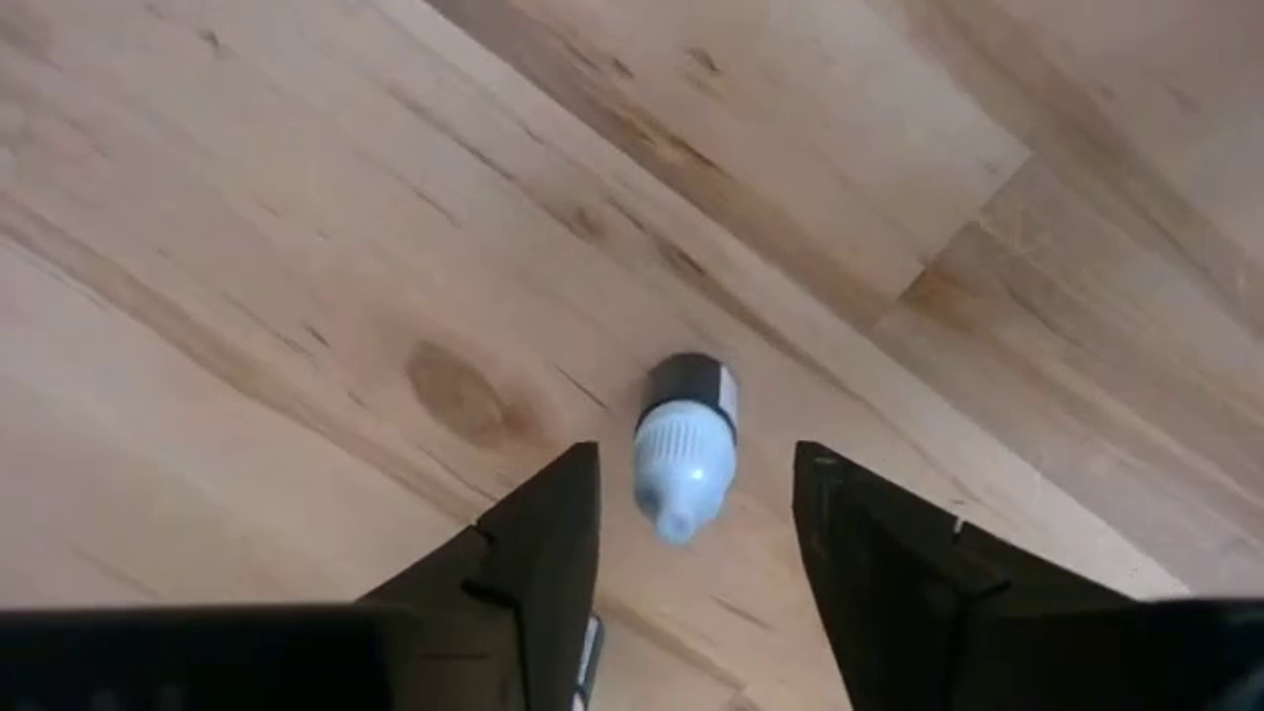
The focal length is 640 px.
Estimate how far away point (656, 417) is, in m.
0.108
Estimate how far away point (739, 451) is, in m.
0.140
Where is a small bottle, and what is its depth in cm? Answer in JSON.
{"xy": [686, 427], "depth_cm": 10.4}
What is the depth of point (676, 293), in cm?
13.0
